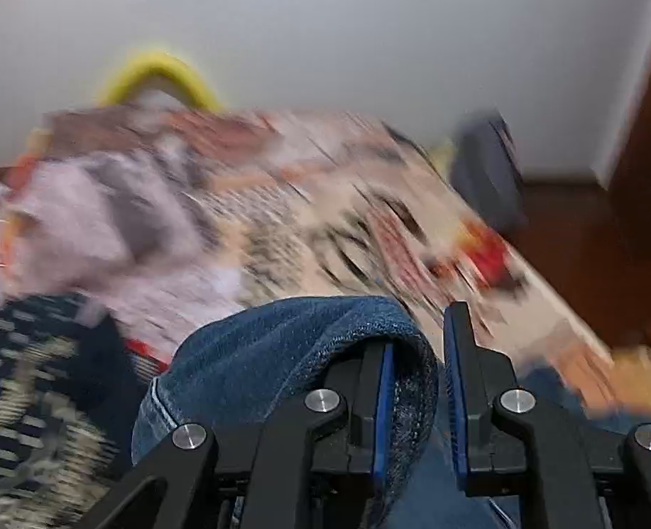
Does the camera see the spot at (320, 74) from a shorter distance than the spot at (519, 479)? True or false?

false

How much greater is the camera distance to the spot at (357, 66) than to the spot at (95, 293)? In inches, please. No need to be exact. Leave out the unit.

35

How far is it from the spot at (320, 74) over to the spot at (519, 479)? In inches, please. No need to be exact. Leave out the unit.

57

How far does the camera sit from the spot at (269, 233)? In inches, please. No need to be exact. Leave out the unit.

23

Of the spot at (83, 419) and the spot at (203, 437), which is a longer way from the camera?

spot at (83, 419)

